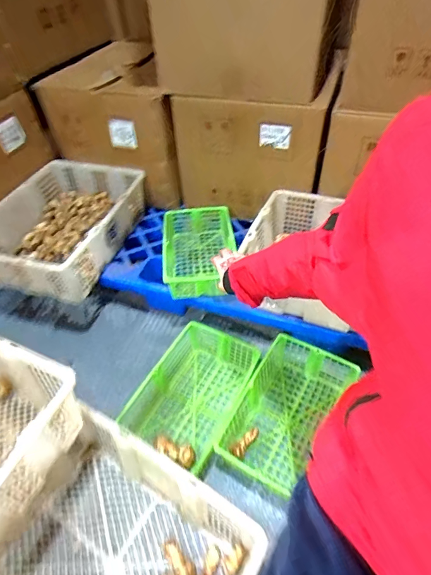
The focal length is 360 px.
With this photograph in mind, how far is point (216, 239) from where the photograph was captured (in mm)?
1125

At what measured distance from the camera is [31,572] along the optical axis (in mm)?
674

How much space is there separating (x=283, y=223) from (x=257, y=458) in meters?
0.650

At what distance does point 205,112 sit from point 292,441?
0.850 m

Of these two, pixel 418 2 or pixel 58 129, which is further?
pixel 58 129

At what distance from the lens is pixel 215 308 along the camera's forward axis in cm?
97.9

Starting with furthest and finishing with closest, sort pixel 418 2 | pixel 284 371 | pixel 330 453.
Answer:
pixel 284 371
pixel 418 2
pixel 330 453

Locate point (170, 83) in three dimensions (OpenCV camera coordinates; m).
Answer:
(-0.132, -0.604, 1.068)

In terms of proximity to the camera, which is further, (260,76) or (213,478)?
(260,76)

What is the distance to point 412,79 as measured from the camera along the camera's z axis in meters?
0.776

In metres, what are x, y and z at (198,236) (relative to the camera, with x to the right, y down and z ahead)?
(-0.053, -0.160, 1.137)

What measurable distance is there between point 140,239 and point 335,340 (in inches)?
25.61

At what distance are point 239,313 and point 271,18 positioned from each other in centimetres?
78.9

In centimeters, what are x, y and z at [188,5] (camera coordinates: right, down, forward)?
(-6.0, -62.8, 80.2)

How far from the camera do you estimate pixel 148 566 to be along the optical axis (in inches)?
26.82

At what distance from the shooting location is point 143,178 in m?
1.081

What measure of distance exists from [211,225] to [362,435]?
88.9cm

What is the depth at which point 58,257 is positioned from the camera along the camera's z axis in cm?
101.6

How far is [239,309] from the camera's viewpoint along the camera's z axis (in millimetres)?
954

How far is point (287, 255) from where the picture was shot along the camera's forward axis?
0.541 m

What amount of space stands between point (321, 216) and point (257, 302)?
46.3 centimetres

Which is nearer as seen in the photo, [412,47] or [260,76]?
[412,47]

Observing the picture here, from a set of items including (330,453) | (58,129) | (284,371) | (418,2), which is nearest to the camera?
(330,453)
